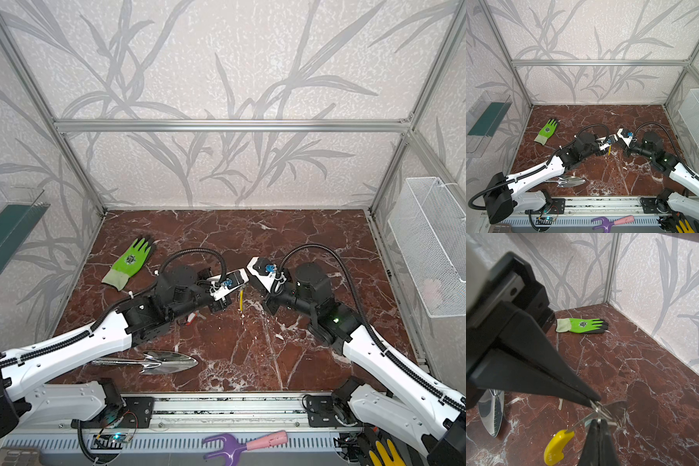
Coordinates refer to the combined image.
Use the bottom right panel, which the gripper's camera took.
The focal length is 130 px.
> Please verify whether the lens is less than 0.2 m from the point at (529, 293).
Yes
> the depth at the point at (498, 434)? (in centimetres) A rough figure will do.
Approximately 32 cm.
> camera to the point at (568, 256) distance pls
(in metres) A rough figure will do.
That's 0.64 m.
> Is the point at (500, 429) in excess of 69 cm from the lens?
No
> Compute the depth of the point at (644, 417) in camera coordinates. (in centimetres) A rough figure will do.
I'd say 34 cm.
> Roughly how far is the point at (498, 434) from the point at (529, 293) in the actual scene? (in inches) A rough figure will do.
~13 in
